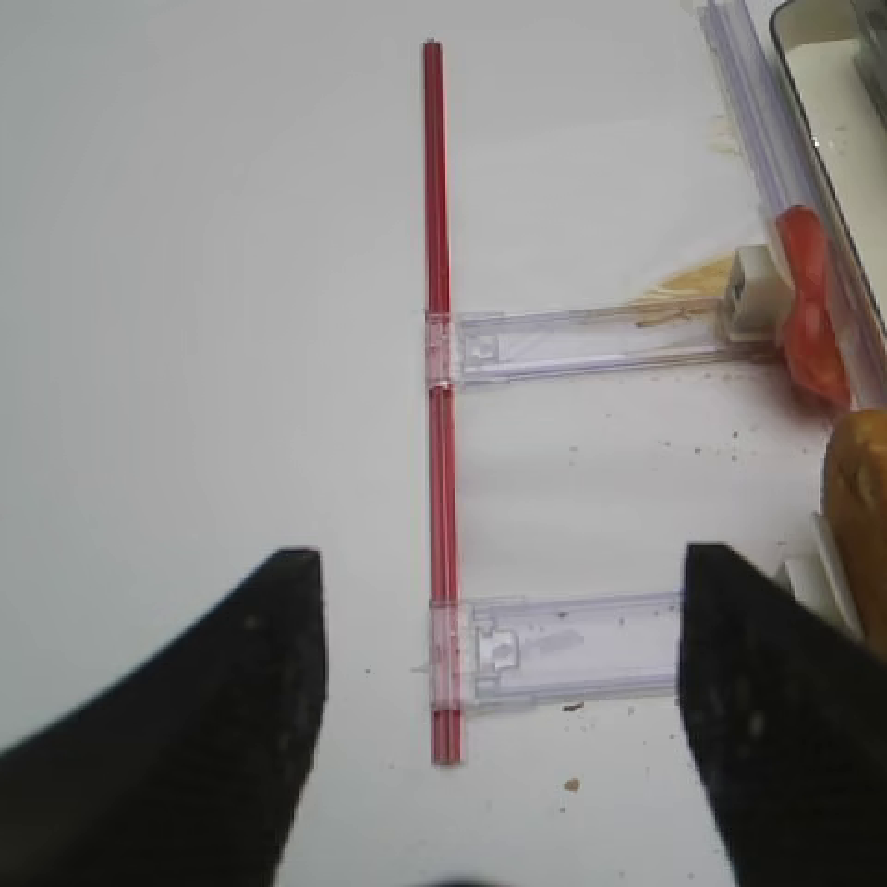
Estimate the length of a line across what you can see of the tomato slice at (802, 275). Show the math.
True span ≈ 8.0 cm
Edges: (793, 208), (820, 396)
Apparent span = √((820 − 793)² + (396 − 208)²) = 190 px
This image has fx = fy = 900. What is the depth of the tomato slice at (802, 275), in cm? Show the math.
Depth = focal length × true span ÷ apparent span = 900 × 8.0 ÷ 190 = 37.9 cm
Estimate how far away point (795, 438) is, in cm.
37.1
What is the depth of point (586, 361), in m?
0.401
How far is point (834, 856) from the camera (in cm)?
7.2
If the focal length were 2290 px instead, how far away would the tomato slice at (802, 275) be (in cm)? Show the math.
Depth = focal length × true span ÷ apparent span = 2290 × 8.0 ÷ 190 = 96.4 cm
